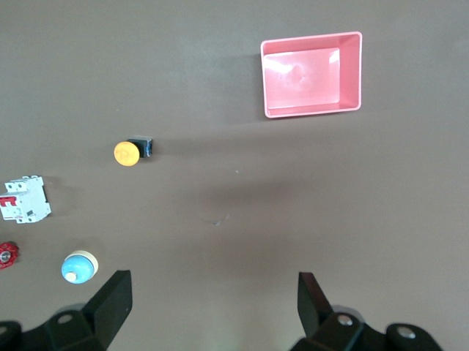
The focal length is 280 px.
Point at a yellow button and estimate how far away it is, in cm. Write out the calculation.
Pixel: (126, 151)
Opposite edges: (113, 153), (139, 153)
Apparent size = 139 - 113 = 26 px
Physical size: about 3.9 cm
Depth = focal length * physical size / apparent size = 280 * 3.9 / 26 = 42.0 cm
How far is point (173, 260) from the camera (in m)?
0.57
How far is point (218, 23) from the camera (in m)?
0.46
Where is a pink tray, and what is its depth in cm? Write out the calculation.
Pixel: (311, 73)
Opposite edges: (263, 79), (360, 70)
Apparent size = sqrt((360 - 263)^2 + (79 - 70)^2) = 97 px
Physical size: about 15.1 cm
Depth = focal length * physical size / apparent size = 280 * 15.1 / 97 = 43.6 cm
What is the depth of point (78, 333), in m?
0.10
